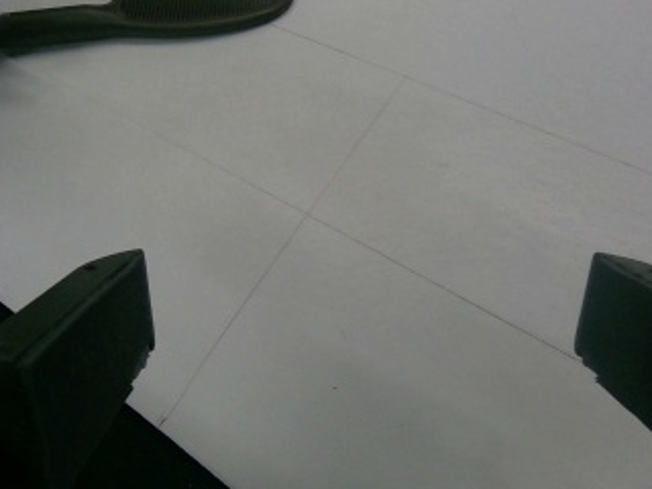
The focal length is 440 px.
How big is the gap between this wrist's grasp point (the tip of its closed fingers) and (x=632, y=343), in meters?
0.06

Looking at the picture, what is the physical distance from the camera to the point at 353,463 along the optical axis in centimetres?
16.4

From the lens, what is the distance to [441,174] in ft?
0.68

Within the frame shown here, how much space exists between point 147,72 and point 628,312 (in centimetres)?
25.7

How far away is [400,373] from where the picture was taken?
0.17 metres

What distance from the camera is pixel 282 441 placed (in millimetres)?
169

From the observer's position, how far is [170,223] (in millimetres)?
211

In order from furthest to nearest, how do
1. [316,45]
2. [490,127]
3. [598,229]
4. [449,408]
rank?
[316,45], [490,127], [598,229], [449,408]

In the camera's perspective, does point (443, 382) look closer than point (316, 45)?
Yes

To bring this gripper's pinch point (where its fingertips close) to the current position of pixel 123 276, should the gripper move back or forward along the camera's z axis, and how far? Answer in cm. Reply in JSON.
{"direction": "back", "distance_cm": 3.0}

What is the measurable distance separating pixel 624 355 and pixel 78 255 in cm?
21.6

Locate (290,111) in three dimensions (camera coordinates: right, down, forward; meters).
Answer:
(-0.019, -0.069, 0.230)

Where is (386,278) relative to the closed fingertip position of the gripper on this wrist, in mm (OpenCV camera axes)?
(18, 6, 78)

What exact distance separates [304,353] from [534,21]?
8.30 inches

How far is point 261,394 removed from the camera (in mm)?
177

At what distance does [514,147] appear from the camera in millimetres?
208

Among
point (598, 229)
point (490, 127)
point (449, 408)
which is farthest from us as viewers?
point (490, 127)

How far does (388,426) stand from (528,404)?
0.05 metres

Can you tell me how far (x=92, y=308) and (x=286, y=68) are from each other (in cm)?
20.1

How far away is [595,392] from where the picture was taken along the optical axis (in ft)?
0.54

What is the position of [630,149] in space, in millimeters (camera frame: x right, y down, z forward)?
(139, -43, 202)

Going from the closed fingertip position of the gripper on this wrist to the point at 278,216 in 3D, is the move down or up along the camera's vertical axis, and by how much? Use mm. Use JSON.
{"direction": "up", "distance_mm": 21}

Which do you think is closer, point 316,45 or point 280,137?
point 280,137

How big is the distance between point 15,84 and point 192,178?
139 millimetres

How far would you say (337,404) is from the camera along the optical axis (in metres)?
0.17

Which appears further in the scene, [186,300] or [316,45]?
[316,45]

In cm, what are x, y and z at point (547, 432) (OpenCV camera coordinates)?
(8.1, 6.9, 16.1)
